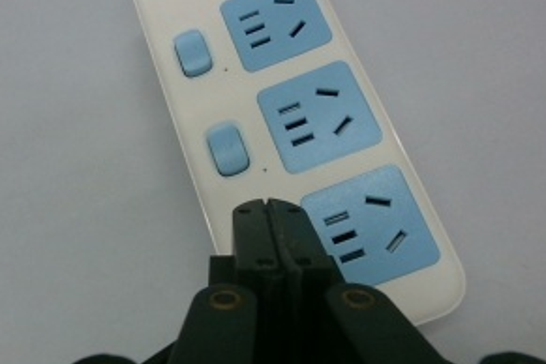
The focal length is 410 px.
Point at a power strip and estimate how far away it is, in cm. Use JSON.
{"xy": [286, 134], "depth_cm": 14.0}
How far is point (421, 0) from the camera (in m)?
0.178
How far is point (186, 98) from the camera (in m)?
0.151
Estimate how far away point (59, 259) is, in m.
0.174
